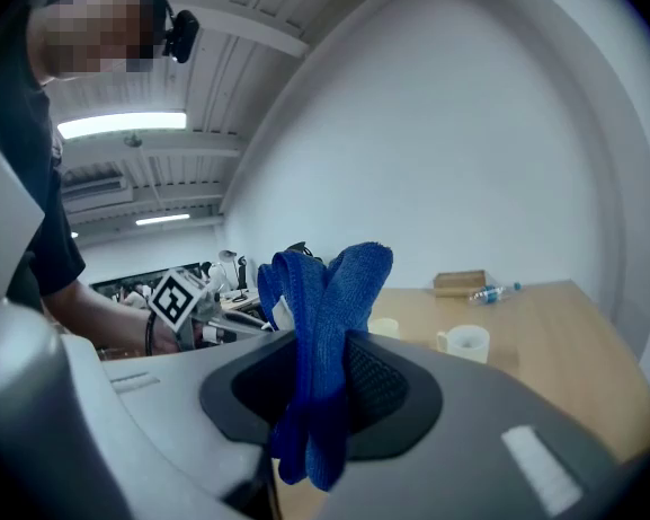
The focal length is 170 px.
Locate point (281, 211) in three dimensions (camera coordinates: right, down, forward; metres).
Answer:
(-0.459, -0.501, 1.685)

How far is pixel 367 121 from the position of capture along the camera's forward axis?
30.71 inches

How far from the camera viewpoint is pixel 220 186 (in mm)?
3211

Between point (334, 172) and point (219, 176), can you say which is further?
point (219, 176)

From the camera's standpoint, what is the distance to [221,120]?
5.021 feet

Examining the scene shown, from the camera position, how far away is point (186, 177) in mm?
2542

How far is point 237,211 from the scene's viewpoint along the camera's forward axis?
2819mm

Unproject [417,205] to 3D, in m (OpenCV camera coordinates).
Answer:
(0.457, -0.263, 0.747)

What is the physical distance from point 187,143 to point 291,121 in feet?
4.697

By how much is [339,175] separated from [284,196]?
73.1 centimetres

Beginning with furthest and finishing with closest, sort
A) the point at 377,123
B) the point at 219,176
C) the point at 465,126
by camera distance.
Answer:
the point at 219,176 → the point at 377,123 → the point at 465,126

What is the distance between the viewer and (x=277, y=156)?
1505 millimetres

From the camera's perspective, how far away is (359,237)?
106.1 cm

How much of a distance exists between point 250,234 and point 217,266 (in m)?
1.067

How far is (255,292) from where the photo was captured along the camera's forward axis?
1598 mm

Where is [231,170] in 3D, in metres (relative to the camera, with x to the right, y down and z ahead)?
(-1.601, -1.493, 2.445)

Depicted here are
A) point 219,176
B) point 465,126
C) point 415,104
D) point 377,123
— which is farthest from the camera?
point 219,176

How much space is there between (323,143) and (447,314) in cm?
124.8

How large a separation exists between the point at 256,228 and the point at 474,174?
7.877 ft

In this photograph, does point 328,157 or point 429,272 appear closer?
point 429,272

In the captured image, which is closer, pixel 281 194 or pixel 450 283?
pixel 450 283

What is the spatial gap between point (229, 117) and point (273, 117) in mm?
763

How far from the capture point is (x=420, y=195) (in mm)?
719
